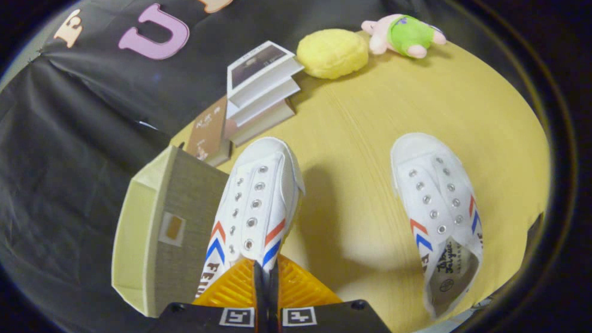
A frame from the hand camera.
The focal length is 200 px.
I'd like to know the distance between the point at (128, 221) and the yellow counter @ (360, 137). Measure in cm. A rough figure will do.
47 cm
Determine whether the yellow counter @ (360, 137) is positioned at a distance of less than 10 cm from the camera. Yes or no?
no
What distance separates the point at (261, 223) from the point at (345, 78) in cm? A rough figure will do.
40 cm
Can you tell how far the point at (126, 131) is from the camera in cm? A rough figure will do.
72 cm
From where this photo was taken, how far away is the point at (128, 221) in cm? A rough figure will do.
27 cm
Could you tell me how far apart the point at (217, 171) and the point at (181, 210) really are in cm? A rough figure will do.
11 cm
